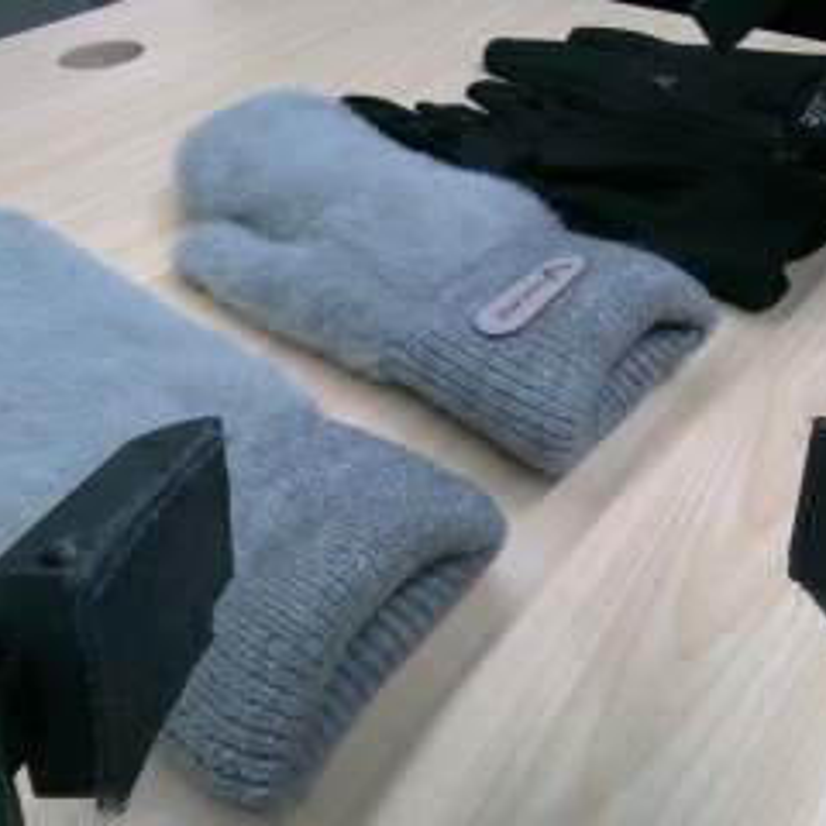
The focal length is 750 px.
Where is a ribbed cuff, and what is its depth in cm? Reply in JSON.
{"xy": [542, 383], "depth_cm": 18.6}
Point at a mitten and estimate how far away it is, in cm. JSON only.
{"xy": [390, 256], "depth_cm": 22.6}
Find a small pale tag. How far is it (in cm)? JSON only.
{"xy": [511, 311], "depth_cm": 19.7}
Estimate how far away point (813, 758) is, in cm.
15.0
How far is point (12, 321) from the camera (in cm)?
21.5
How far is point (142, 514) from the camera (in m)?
0.074
